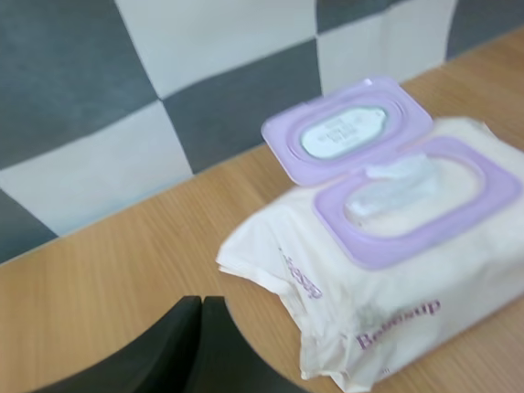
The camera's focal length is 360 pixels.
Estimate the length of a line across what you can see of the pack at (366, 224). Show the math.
Physical size ≈ 18.2 cm
Edges: (266, 288), (501, 140)
Size in pixels = sqrt((501 - 266)^2 + (288 - 140)^2) = 278 px
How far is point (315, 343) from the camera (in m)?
0.221
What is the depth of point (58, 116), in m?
0.275
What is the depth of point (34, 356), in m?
0.285
